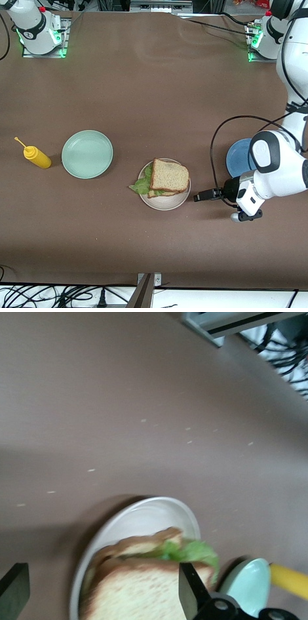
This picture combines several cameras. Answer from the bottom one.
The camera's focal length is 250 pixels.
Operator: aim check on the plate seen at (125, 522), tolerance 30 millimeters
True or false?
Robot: True
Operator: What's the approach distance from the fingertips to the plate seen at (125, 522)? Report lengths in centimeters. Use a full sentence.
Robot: For the fingertips to be even with the plate seen at (125, 522), the arm must advance 13.5 centimeters.
